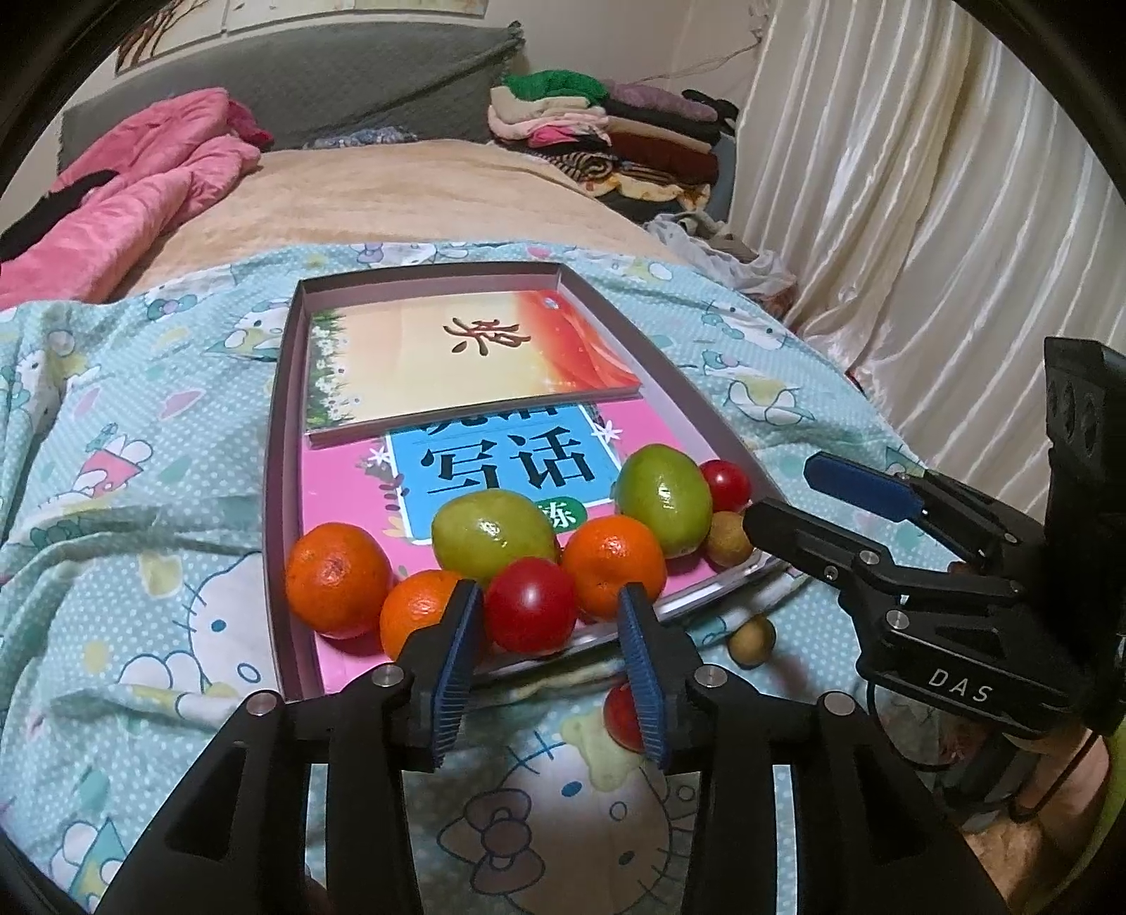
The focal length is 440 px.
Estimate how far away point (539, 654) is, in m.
0.124
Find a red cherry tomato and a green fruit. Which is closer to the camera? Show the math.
Red cherry tomato: at (529, 602), depth ~ 12.3 cm
Green fruit: at (662, 490), depth ~ 17.6 cm
Compare the depths: 12.3 < 17.6
Answer: red cherry tomato
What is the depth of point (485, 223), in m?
0.509
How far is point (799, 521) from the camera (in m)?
0.126
